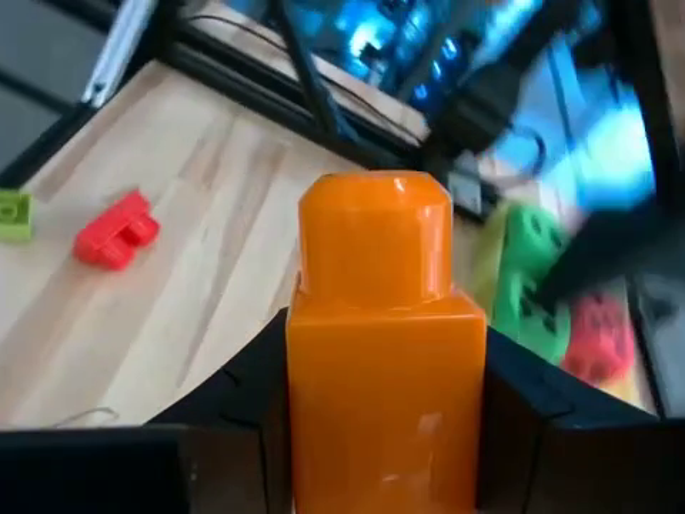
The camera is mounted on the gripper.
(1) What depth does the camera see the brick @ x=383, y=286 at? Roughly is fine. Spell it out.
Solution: seven centimetres
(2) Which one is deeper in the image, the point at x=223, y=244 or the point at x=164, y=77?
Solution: the point at x=164, y=77
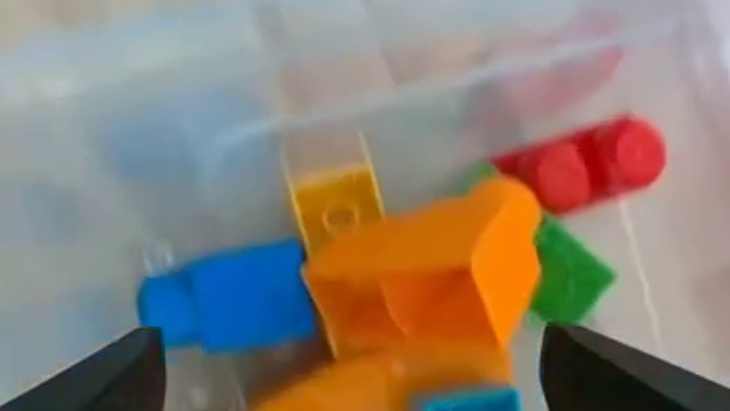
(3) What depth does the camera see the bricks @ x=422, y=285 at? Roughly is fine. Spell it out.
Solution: twenty centimetres
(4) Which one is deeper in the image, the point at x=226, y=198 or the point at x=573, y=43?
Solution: the point at x=573, y=43
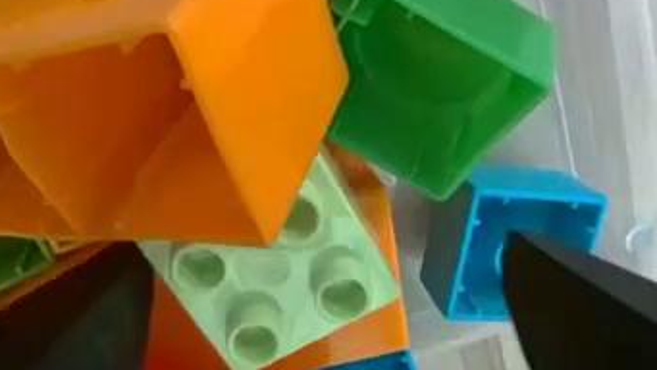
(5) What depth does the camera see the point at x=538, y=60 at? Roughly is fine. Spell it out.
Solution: ten centimetres
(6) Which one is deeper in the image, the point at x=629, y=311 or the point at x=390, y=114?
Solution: the point at x=390, y=114
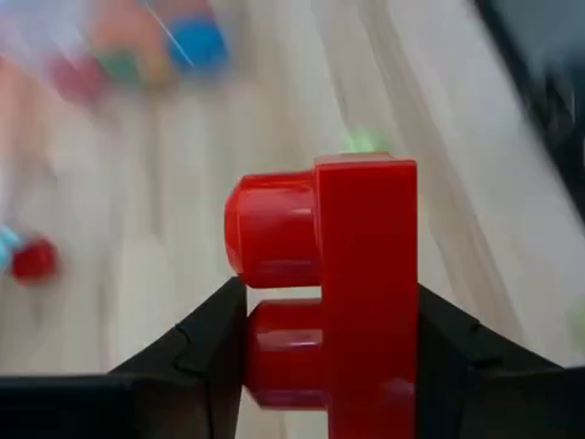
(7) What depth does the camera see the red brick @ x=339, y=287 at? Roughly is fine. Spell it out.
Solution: eight centimetres
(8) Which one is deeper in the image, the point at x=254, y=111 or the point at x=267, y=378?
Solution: the point at x=254, y=111
